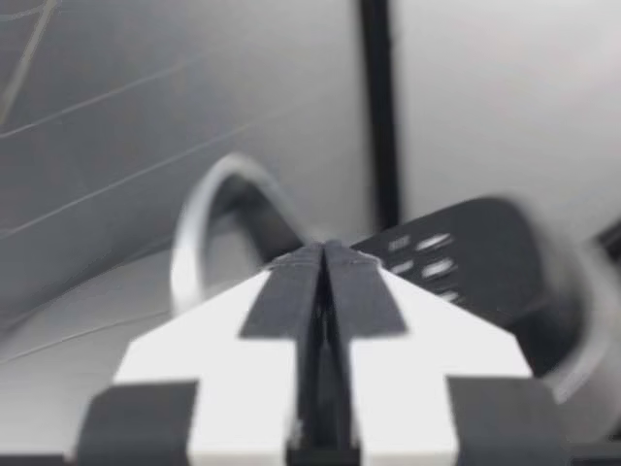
Operator: Please tell me whether pixel (385, 46) or pixel (13, 55) is farther from the camera.
Robot: Pixel (385, 46).
Operator: Estimate the depth separation of pixel (369, 197) relative to pixel (43, 169). In millimetres, please.
Robot: Roughly 154 mm.
Operator: How far back from the lens is pixel (15, 365) (millimetres)?
Robot: Roughly 287 mm.
Operator: How far does pixel (388, 152) lie from the point of view of this shot (millimetres)?
Robot: Roughly 436 mm.
